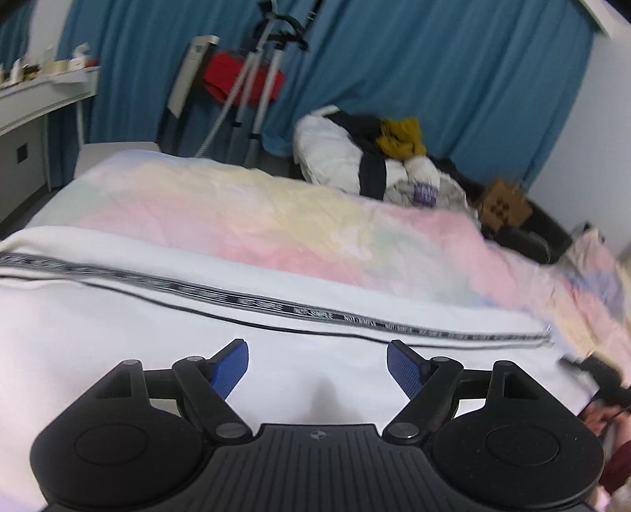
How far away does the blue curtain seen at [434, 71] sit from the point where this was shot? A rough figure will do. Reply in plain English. Somewhere near 1.2 m.
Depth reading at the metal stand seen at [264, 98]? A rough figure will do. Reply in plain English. Roughly 1.1 m.
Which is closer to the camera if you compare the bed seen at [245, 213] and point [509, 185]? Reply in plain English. Closer: the bed seen at [245, 213]
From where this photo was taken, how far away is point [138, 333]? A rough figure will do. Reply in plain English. Depth: 0.2 m.
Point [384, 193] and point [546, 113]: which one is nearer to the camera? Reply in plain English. point [384, 193]
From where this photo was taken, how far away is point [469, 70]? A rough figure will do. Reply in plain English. Maybe 1.2 m.
